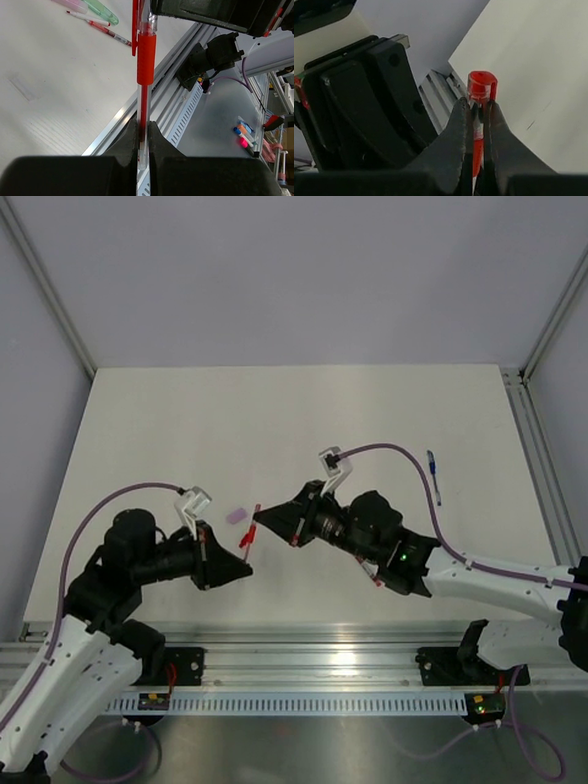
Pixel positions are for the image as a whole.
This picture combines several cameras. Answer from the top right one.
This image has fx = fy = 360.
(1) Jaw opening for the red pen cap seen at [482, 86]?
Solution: ~0.5 inches
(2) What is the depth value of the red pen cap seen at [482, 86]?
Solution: ~5.5 inches
